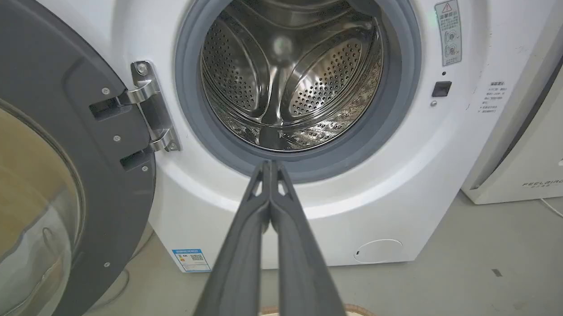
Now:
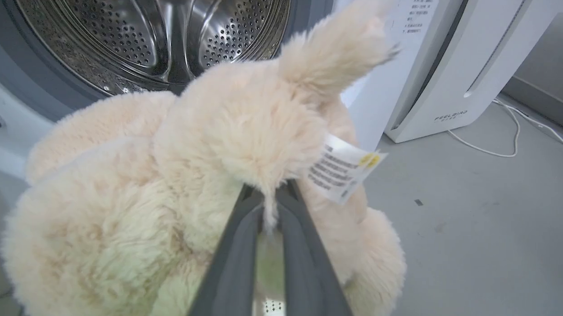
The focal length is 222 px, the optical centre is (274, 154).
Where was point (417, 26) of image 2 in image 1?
[492, 108]
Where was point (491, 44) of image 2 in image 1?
out of view
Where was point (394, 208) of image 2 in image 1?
[467, 274]
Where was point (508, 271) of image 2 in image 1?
out of view
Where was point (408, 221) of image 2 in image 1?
[482, 291]
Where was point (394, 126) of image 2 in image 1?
[473, 186]
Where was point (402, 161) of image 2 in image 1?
[481, 224]
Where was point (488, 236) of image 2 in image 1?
out of view
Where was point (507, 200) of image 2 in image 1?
out of view
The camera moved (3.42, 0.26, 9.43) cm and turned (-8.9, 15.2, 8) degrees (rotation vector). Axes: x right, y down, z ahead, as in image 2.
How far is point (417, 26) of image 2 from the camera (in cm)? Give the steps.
Same point in image 1: (492, 108)
Lens distortion: too large to triangulate
Depth ≈ 26.7 cm
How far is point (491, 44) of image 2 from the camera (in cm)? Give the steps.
Same point in image 1: out of view, so can't triangulate
Depth ≈ 54.5 cm
